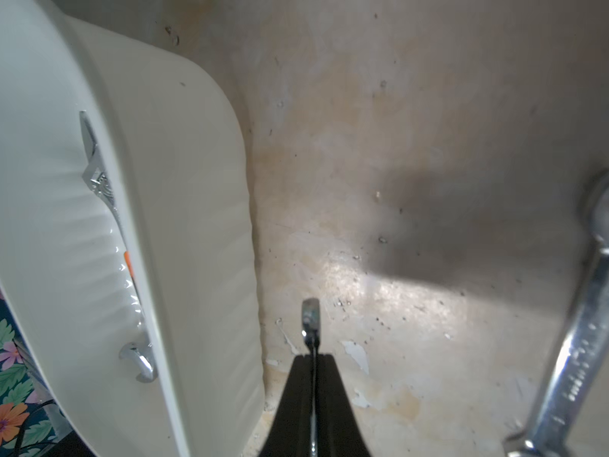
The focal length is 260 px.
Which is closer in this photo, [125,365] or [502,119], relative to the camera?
[502,119]

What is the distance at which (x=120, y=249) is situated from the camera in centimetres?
20.5

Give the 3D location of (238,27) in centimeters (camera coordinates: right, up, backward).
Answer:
(-2.8, 8.0, -10.7)

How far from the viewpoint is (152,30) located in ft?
0.42

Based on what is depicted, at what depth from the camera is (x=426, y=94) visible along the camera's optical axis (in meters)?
0.09

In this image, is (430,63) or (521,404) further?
(521,404)

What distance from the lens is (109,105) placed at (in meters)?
0.06

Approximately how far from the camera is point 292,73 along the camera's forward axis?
103 millimetres

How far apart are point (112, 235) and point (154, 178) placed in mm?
169

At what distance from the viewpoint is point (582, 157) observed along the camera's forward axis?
0.07m

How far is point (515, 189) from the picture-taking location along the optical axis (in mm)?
84

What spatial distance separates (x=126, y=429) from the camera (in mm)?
188

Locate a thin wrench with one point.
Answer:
[310,317]

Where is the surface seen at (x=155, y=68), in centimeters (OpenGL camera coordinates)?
(-4.6, 4.7, -7.8)

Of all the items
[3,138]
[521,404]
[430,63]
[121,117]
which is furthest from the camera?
[3,138]

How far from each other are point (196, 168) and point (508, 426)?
6.17 inches

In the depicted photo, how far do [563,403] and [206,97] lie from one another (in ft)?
0.56

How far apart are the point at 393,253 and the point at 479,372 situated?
0.06 metres
